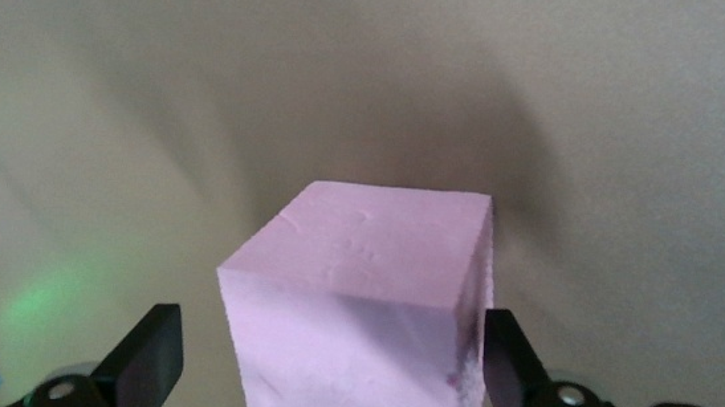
What is the vertical displacement of the pink block near [357, 297] from the gripper axis in the gripper frame?
Answer: Up: 3.0 centimetres
How far do I shift left or right to line up with the pink block near [357, 297]?
Answer: Right: 0.8 centimetres
Depth of the pink block near [357, 297] from the viewer?
Answer: 11.8 centimetres
